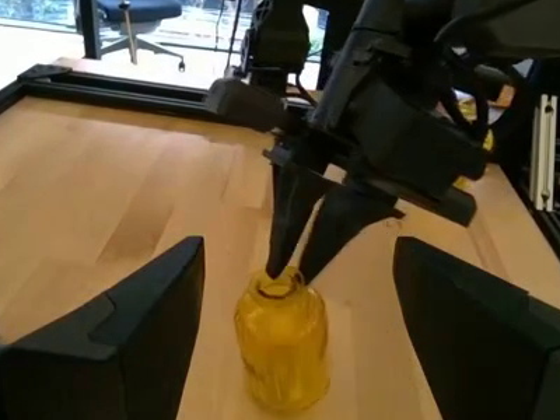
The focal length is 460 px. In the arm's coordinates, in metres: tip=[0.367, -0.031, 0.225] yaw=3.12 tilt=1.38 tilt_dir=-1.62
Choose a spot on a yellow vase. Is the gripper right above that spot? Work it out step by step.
Yellow vase: at (282, 312)
Where the gripper would land: below the image
Gap right in the image ≈ 0.022 m
Gap up in the image ≈ 0.108 m
Image right, in the arm's axes = (cos(yaw), sin(yaw)) = (cos(3.12), sin(3.12)) = (-1.000, 0.022)
Image up, in the arm's axes = (-sin(yaw), cos(yaw)) = (-0.022, -1.000)
Move = gap right · image right + gap up · image up = 0.022 · (-1.000, 0.022) + 0.108 · (-0.022, -1.000) = (-0.024, -0.108) m
Target = tip + move = (0.367, -0.031) + (-0.024, -0.108) = (0.343, -0.139) m
Length of the move = √((-0.024)² + (-0.108)²) = 0.111 m
Lined up (within 0.02 m)? 0.111 ≥ 0.02, so no
